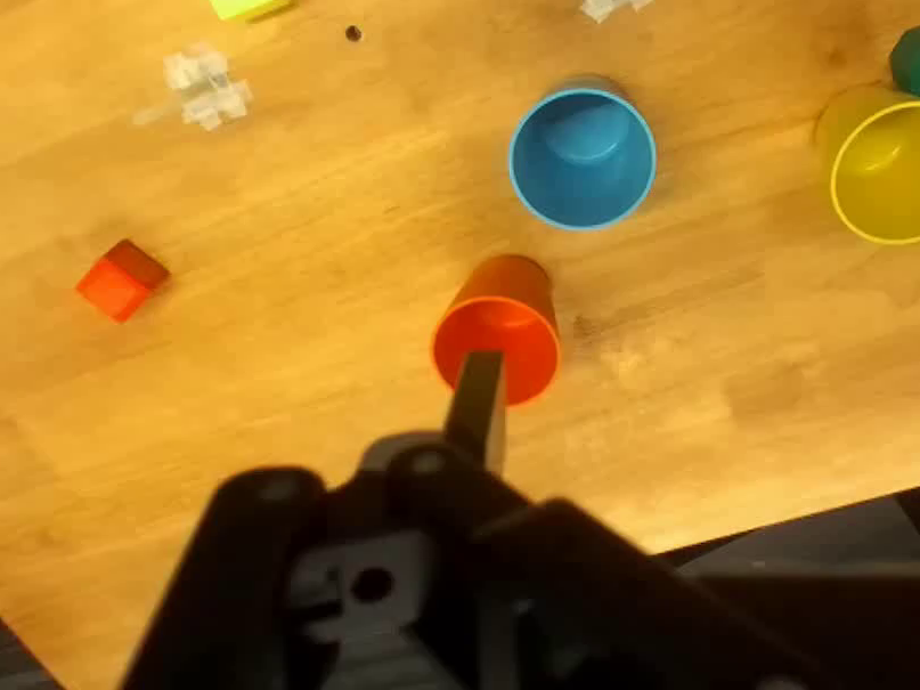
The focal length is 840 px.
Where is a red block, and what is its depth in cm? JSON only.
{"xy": [121, 281], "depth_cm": 54.3}
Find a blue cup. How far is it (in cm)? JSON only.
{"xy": [583, 159], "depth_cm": 52.0}
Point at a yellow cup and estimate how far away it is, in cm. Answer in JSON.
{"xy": [901, 171], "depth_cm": 50.1}
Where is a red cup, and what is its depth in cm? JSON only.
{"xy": [506, 284], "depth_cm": 49.8}
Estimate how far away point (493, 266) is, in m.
0.535
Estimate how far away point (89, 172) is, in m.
0.542
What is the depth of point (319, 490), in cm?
10.9
